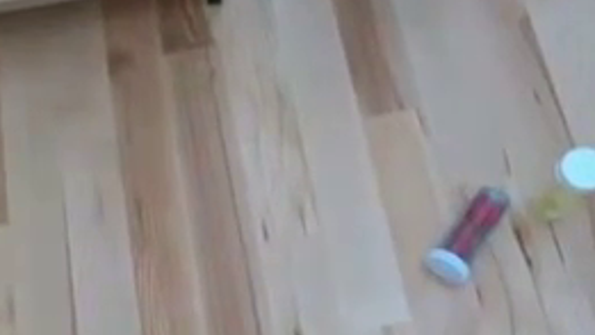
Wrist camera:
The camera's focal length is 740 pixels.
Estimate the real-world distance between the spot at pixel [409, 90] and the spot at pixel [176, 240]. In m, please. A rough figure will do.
Best guess: 0.20 m.
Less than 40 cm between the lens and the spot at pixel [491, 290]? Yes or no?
No.
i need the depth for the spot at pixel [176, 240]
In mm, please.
I'd say 507 mm.
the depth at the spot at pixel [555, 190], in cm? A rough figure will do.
That's 53 cm.
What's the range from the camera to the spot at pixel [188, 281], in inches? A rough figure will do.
Approximately 19 in.
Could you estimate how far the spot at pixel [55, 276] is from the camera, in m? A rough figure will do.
0.49 m from the camera.
